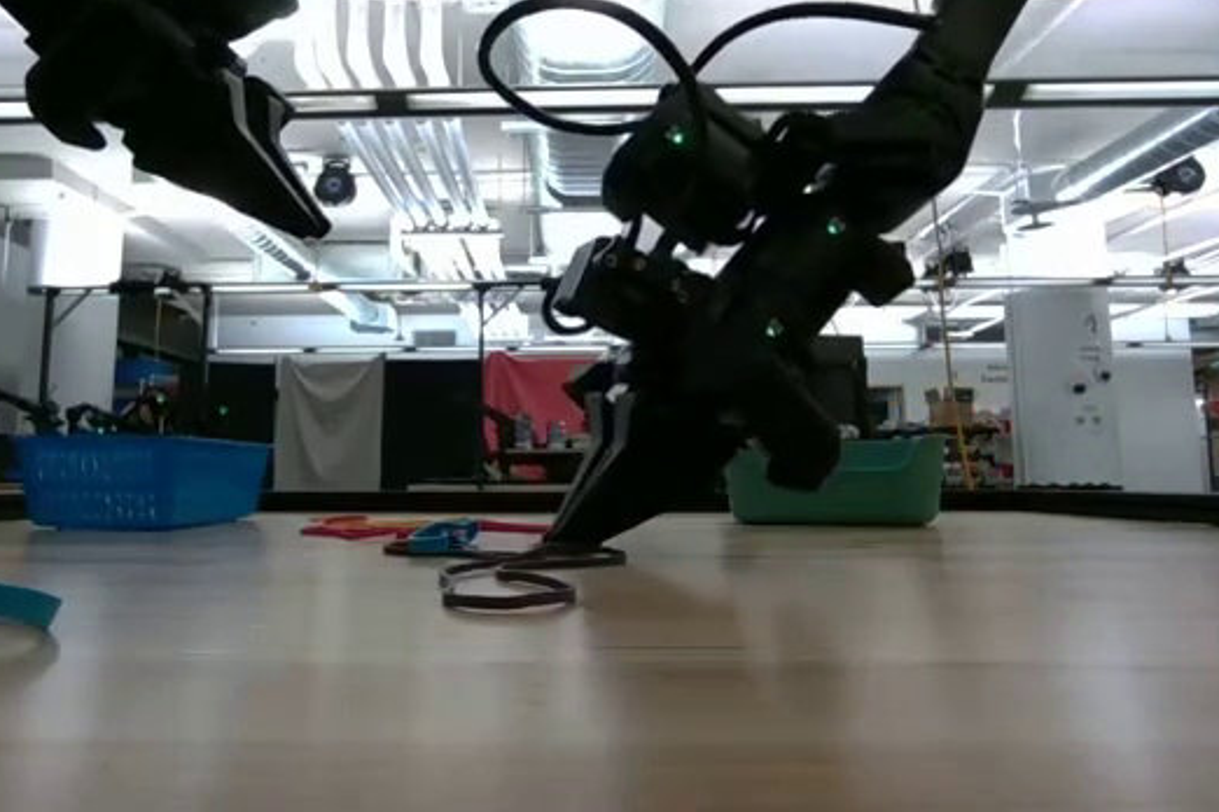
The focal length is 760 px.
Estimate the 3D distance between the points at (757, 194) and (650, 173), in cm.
5.3
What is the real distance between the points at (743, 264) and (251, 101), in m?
0.302
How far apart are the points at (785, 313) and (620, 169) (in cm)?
10.8
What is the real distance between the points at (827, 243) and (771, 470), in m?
0.117
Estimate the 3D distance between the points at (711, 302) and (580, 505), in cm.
10.8
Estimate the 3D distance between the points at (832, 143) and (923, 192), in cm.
5.5
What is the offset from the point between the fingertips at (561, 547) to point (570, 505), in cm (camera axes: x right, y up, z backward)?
0.4, 1.9, -0.4
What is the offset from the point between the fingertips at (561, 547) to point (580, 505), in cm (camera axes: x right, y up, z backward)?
0.8, 2.0, 0.5
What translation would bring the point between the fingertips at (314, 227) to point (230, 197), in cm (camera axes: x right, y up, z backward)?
-3.1, 0.8, 2.8
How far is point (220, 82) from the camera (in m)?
0.339
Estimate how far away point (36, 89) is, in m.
0.288
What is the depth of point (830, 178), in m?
0.388
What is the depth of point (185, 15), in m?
0.352
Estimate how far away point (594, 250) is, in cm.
33.6
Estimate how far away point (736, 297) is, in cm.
34.6
